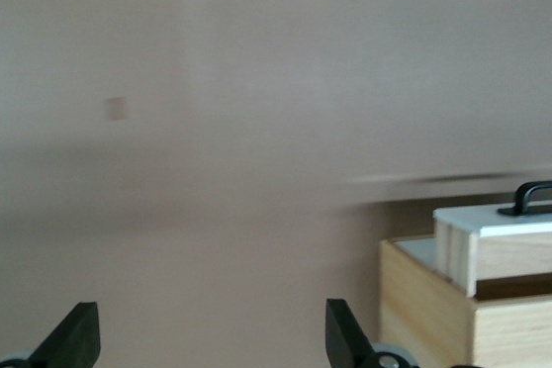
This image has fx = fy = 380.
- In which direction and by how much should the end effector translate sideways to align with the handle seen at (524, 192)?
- 34.2 cm right
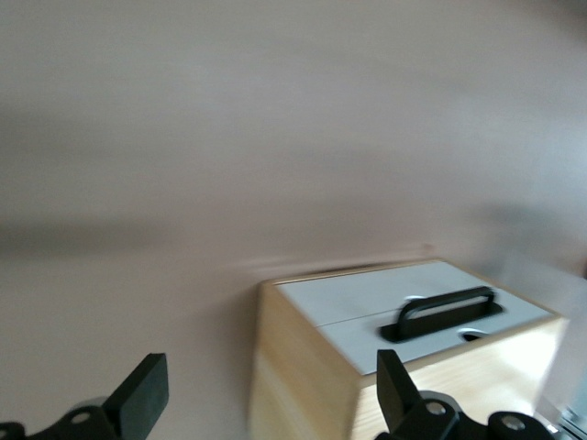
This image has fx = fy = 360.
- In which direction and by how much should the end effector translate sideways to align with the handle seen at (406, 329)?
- 12.3 cm right
